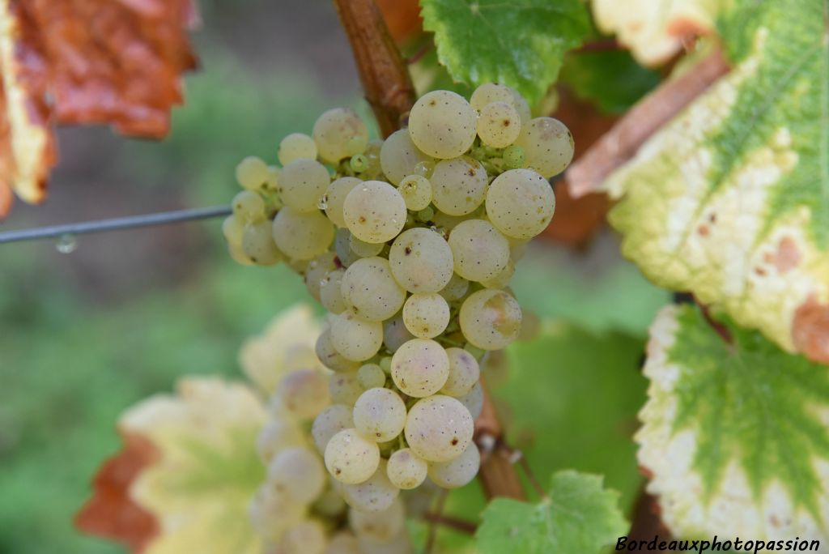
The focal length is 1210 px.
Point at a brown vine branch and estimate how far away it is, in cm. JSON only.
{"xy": [641, 125], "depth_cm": 28.6}
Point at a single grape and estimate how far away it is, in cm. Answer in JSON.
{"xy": [520, 203], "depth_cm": 23.5}
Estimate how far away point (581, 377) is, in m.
0.379
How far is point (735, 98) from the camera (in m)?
0.278
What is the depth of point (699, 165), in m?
0.279
